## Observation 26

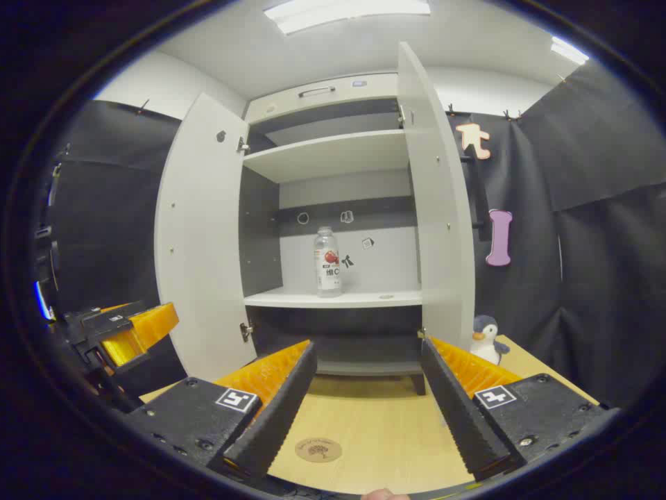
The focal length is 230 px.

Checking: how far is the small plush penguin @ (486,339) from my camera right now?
500mm.

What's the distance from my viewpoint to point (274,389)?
83mm.

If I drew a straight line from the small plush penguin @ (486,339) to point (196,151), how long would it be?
969mm.

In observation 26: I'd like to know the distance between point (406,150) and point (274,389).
665mm.

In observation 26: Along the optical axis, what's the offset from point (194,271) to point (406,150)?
131mm.

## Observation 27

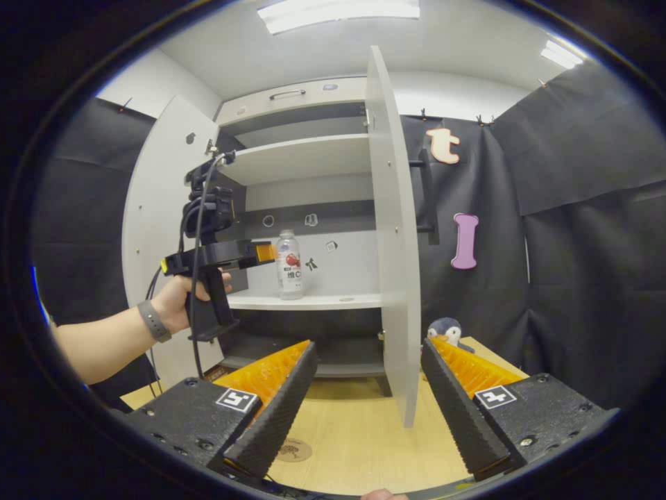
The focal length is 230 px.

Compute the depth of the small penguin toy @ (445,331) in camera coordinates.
572mm.

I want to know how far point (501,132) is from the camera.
792mm.

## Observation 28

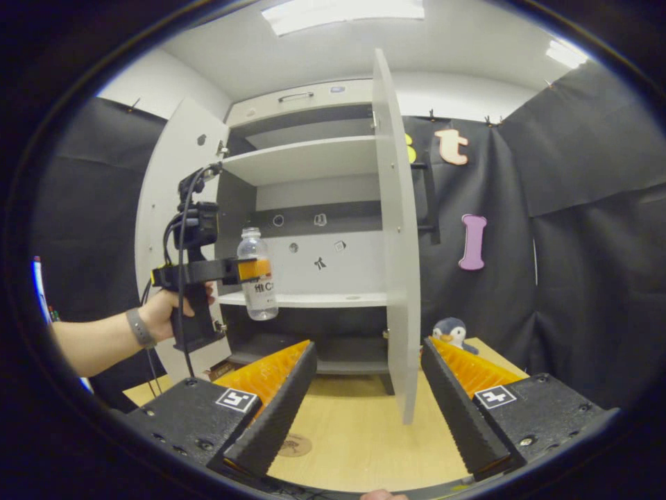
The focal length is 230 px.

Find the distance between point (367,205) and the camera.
794mm.

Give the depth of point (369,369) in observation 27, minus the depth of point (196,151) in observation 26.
184mm.

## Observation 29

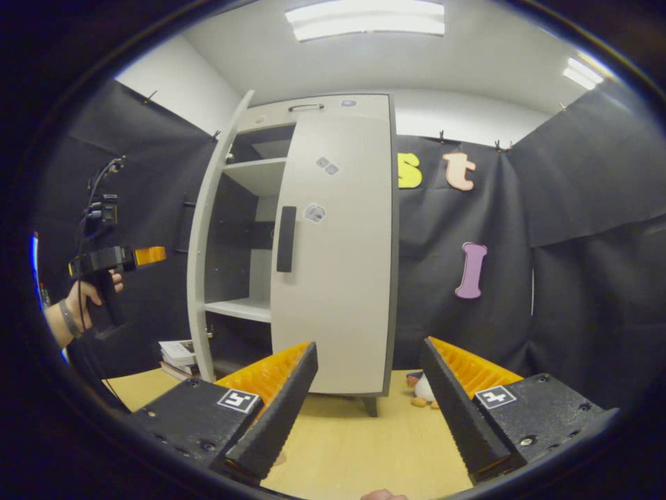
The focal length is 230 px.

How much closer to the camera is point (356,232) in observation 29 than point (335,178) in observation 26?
309mm.

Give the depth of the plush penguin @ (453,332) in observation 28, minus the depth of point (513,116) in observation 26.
-161mm.

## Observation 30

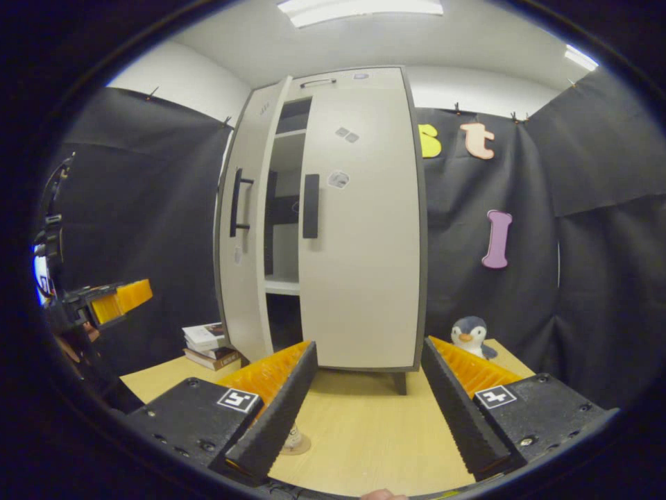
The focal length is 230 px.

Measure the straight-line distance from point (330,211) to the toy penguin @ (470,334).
540mm.

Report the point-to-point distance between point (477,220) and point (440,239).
209mm.

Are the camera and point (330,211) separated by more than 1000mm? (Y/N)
N.

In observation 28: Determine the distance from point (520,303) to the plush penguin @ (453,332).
636mm.

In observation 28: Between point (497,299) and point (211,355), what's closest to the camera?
Point (211,355).

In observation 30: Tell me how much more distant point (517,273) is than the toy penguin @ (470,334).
261mm.

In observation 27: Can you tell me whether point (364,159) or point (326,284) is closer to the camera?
Point (364,159).

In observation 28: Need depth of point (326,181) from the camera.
811mm.

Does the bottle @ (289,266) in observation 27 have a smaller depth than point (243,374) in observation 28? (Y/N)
N.

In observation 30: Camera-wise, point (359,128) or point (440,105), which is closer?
Point (359,128).

